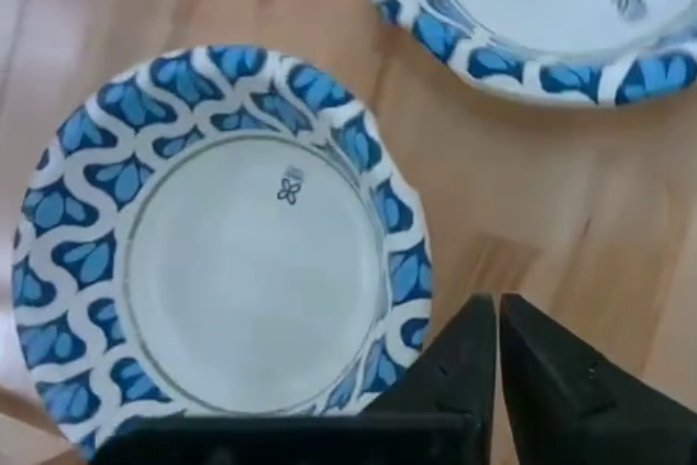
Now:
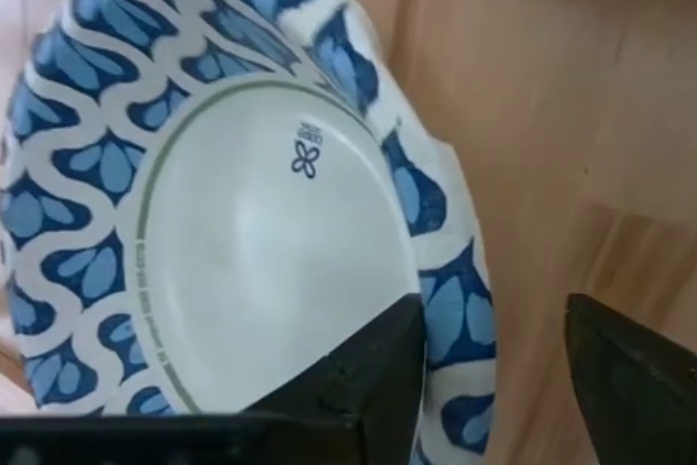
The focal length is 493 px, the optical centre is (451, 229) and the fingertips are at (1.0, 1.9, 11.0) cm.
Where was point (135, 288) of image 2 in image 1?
[120, 278]
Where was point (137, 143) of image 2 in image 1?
[150, 165]
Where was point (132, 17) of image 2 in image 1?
[196, 85]
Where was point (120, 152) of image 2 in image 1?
[135, 171]
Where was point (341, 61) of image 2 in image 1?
[360, 139]
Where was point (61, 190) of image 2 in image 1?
[83, 194]
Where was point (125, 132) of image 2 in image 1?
[145, 157]
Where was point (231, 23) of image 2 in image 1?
[271, 101]
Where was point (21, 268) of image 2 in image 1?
[36, 252]
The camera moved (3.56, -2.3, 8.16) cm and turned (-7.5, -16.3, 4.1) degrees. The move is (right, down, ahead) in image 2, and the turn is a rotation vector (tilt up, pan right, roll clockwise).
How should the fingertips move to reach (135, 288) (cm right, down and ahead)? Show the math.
Same point in image 1: (120, 278)
Lens distortion: small
With the camera's turn undone = (120, 278) rotated by (7.5, 16.3, -4.1) degrees = (298, 227)
Disparity in x = 298 - 135 = 163 px
Pixels from centre = 298 - 451 = -153 px
Depth = (focal length × move right - pixels from centre × move ahead) / disparity = (493 × 3.56 - (-153) × 8.16) / 163 = (1755.08 - (-1248.48)) / 163 = 3003.56 / 163 = 18.4 cm
Right of the camera = (x - centre x) × depth / focal length = (135 - 451) × 18.4 / 493 = -11.8 cm
Down from the camera = (y - centre y) × depth / focal length = (288 - 229) × 18.4 / 493 = 2.2 cm
From the fingertips = (right, down, depth) - fingertips = (-11.8, 2.2, 18.4) - (1.0, 1.9, 11.0) = (-12.8, 0.3, 7.4) cm
Would the fingertips close on that exact spot? no
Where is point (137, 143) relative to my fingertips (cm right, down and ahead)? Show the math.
Same point in image 1: (150, 165)
Lens distortion: small
With the camera's turn undone = (150, 165) rotated by (7.5, 16.3, -4.1) degrees = (308, 124)
Disparity in x = 308 - 137 = 171 px
Pixels from centre = 308 - 451 = -143 px
Depth = (focal length × move right - pixels from centre × move ahead) / disparity = (493 × 3.56 - (-143) × 8.16) / 171 = (1755.08 - (-1166.88)) / 171 = 2921.96 / 171 = 17.1 cm
Right of the camera = (x - centre x) × depth / focal length = (137 - 451) × 17.1 / 493 = -10.9 cm
Down from the camera = (y - centre y) × depth / focal length = (143 - 229) × 17.1 / 493 = -3.0 cm
From the fingertips = (right, down, depth) - fingertips = (-10.9, -3.0, 17.1) - (1.0, 1.9, 11.0) = (-11.9, -4.9, 6.1) cm
Would the fingertips close on that exact spot? no
